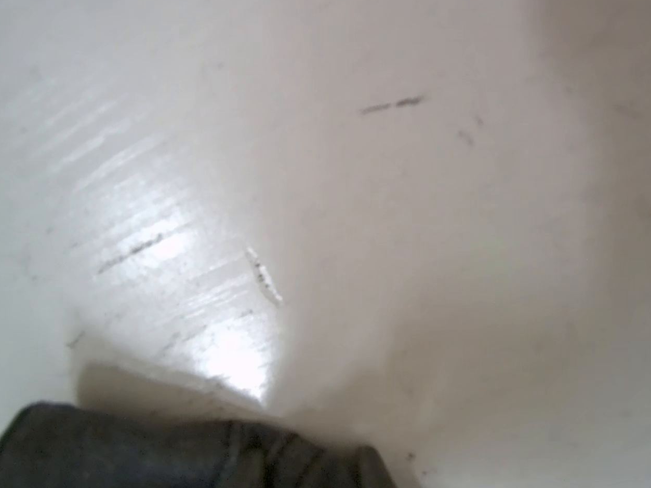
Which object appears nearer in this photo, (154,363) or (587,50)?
(587,50)

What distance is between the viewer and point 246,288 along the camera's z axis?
0.273 ft

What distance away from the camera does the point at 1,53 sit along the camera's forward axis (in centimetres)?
7.3

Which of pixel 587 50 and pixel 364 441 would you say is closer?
pixel 587 50

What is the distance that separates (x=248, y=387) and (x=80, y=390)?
49mm

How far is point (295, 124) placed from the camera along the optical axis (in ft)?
0.24

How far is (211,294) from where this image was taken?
84 millimetres

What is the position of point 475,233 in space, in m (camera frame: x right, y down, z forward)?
(0.032, -0.002, 0.077)

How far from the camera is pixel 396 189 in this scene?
75 millimetres

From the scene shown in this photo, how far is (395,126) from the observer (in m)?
0.07

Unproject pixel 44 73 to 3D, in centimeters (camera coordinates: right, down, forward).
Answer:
(-5.9, -3.3, 7.3)

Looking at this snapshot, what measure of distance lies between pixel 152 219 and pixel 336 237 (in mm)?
43

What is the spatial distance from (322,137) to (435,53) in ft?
0.08

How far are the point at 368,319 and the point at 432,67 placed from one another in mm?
51

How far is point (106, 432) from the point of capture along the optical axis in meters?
0.09

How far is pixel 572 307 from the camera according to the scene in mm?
80
